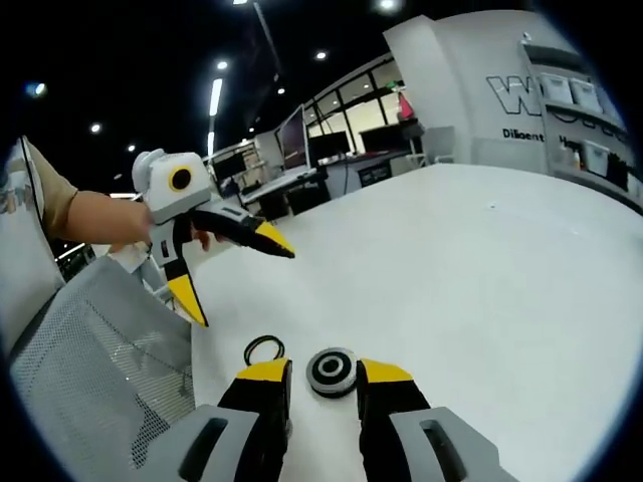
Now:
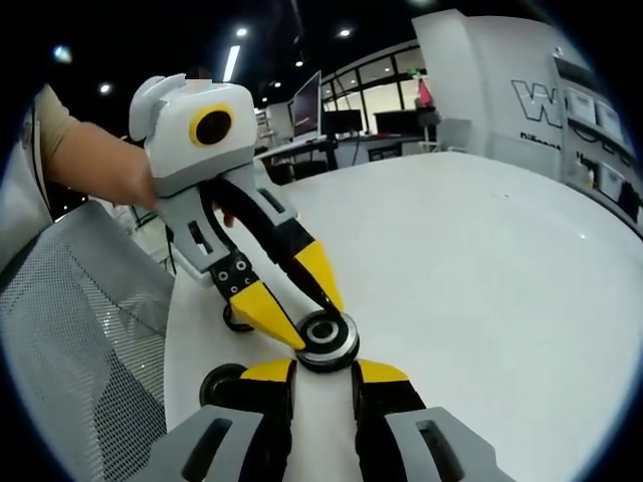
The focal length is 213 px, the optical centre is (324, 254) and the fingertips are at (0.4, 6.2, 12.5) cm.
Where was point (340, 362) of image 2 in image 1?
[345, 390]
